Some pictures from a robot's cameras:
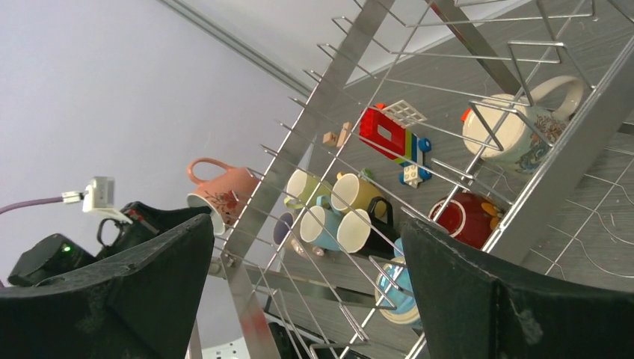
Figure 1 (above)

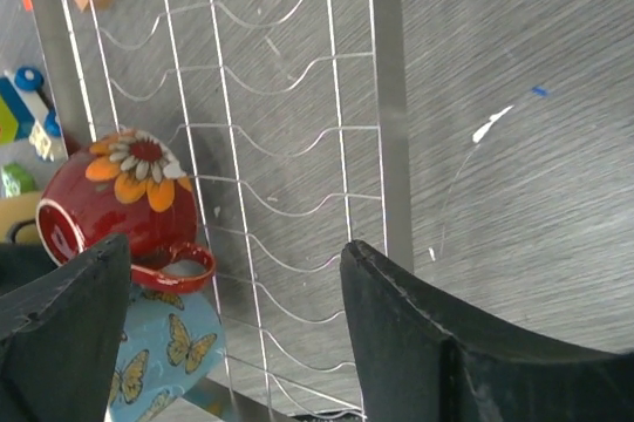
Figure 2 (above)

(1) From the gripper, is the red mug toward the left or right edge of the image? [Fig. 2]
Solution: left
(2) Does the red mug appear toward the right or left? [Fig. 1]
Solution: right
